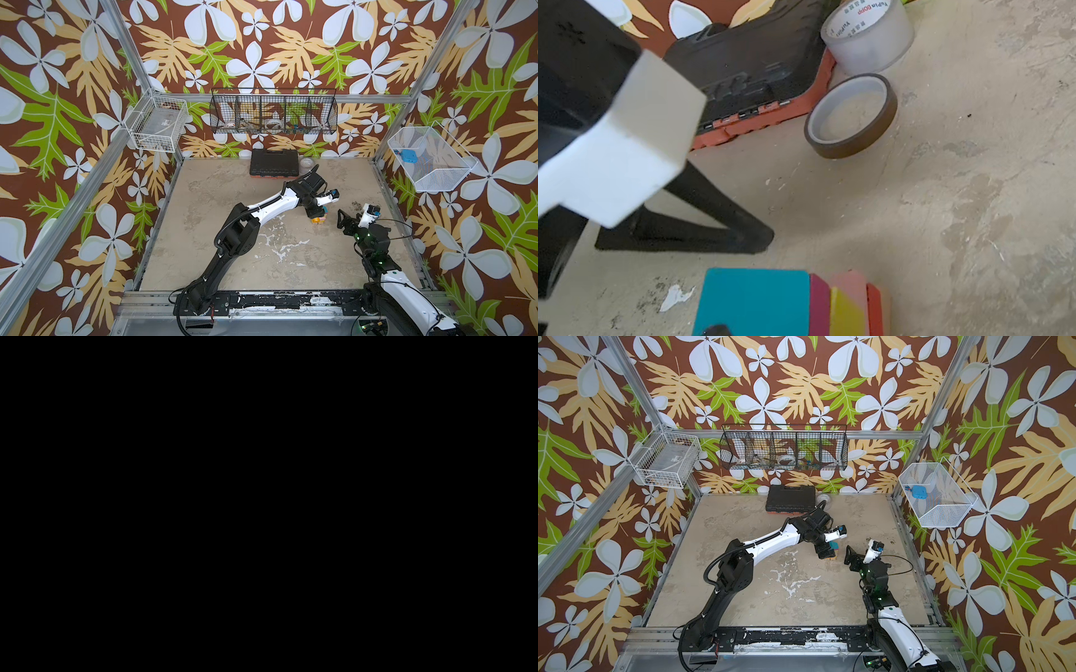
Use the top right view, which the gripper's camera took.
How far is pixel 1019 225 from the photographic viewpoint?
0.789 feet

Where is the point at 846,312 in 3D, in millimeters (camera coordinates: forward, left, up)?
(212, -22, -65)

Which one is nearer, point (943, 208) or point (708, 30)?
point (943, 208)

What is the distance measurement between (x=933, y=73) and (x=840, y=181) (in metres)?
0.13

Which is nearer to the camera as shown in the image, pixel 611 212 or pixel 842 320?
pixel 611 212

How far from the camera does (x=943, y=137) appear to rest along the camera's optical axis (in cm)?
32.2

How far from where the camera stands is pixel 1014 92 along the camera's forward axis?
1.002ft

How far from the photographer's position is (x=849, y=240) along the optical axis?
317 millimetres

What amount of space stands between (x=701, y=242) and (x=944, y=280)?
13.9 cm

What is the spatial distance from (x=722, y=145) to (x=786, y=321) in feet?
1.12

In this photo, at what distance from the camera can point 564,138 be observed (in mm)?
101

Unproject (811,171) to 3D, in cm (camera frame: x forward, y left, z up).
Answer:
(39.2, -0.8, -0.1)

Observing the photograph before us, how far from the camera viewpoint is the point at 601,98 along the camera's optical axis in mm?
99

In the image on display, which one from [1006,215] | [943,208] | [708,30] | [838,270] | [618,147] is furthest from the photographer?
[708,30]

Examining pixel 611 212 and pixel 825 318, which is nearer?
pixel 611 212

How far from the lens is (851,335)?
0.693ft

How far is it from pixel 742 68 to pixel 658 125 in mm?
371

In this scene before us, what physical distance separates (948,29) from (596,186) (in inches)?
15.06

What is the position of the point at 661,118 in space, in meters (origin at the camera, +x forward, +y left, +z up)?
(0.110, 0.032, 0.012)

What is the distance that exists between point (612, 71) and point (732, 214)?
0.391ft

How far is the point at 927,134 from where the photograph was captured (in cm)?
33.4

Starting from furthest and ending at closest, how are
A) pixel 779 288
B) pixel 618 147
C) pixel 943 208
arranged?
1. pixel 943 208
2. pixel 779 288
3. pixel 618 147

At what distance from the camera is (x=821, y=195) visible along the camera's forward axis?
0.36 metres
